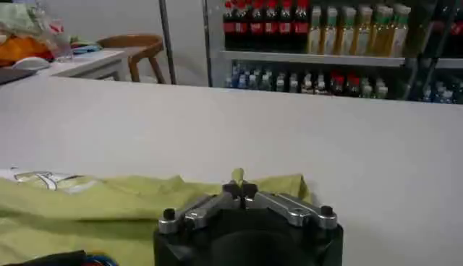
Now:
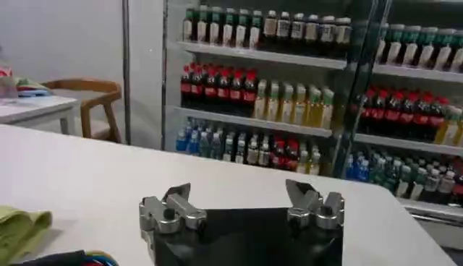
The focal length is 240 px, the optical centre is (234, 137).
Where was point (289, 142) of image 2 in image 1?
[349, 77]
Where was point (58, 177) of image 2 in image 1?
[121, 118]
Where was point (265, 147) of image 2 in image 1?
[321, 85]
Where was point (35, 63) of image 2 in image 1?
[81, 25]
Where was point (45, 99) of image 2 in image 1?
[96, 54]
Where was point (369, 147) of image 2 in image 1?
[452, 76]
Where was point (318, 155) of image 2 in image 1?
[385, 90]
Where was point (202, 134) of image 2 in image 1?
[251, 77]
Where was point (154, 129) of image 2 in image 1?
[199, 78]
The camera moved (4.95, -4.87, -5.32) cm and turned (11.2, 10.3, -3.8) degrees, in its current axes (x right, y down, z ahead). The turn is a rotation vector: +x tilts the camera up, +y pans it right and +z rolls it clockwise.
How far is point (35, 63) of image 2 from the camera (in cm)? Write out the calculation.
Same point in image 1: (81, 25)
Lens distortion: small
Without the rotation = (81, 25) rotated by (-11.2, -10.3, 3.8) degrees = (35, 55)
Parallax in y = 55 - 63 = -8 px, too small to triangulate
Estimated depth ~ 211.8 cm
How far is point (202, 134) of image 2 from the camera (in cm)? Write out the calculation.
Same point in image 1: (251, 77)
Lens distortion: small
Without the rotation = (251, 77) rotated by (-11.2, -10.3, 3.8) degrees = (210, 125)
Parallax in y = 125 - 134 = -9 px, too small to triangulate
Estimated depth ~ 141.0 cm
